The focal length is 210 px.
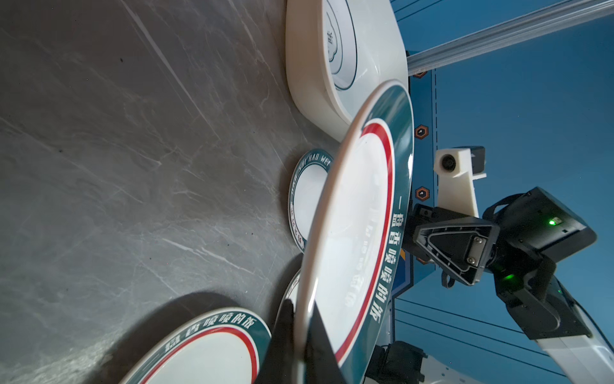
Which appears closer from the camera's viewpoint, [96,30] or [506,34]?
[96,30]

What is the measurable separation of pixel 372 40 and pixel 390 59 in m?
0.09

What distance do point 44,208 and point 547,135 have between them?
36.47 inches

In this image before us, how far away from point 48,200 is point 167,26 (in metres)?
0.17

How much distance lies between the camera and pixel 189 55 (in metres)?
0.23

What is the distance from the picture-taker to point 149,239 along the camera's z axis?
0.20 meters

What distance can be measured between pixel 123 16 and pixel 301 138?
25.1cm

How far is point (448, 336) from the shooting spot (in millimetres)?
672

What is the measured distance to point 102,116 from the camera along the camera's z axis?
0.560ft

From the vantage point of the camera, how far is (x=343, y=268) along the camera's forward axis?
16.1cm

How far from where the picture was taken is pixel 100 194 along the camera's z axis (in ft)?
0.56

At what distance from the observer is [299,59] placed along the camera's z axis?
30.3cm

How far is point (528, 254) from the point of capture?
0.27 m

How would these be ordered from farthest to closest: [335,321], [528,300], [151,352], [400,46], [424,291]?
[424,291] > [400,46] > [528,300] > [151,352] > [335,321]

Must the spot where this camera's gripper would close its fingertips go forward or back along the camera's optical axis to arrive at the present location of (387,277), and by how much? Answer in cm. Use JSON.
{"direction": "forward", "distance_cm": 12.7}

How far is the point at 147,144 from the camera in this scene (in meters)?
0.19

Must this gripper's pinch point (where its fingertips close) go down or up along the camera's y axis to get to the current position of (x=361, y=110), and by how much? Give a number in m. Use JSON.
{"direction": "up", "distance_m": 0.083}

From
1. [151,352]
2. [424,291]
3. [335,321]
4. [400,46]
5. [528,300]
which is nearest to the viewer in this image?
[335,321]

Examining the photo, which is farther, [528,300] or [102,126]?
[528,300]

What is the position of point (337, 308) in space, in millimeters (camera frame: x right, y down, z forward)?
(28, 82, 156)

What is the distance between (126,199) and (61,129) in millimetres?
61

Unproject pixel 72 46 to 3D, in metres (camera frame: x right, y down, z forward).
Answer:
(-0.167, -0.098, 0.158)

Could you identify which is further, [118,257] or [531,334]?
[531,334]

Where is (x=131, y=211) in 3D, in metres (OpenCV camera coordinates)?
(-0.143, 0.018, 0.185)

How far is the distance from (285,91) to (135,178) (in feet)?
0.79

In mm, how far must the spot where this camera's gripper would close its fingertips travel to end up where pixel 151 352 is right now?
161

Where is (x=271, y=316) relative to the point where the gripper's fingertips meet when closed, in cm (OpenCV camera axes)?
(-3.9, 12.3, 21.7)
